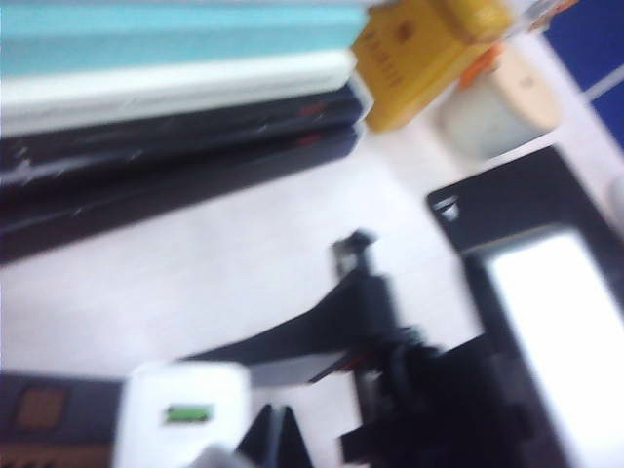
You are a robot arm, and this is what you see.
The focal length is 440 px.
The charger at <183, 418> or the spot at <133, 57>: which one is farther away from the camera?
the spot at <133, 57>

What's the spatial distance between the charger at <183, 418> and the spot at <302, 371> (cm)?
6.4 centimetres

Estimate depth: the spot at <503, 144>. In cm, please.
43.1 centimetres

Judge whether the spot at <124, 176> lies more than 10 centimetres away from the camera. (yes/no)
yes

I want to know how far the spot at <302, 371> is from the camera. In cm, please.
17.6 centimetres

